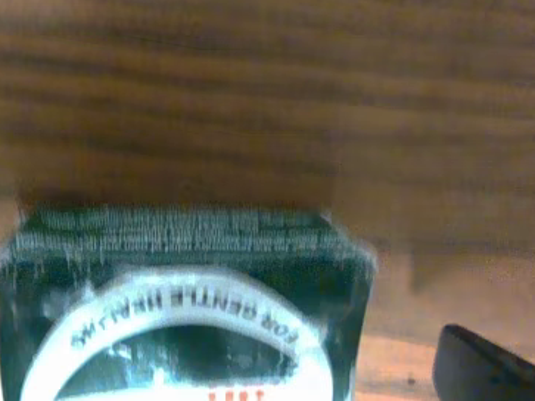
jaw alignment to the packet - 0.003 meters left, 0.018 meters up.
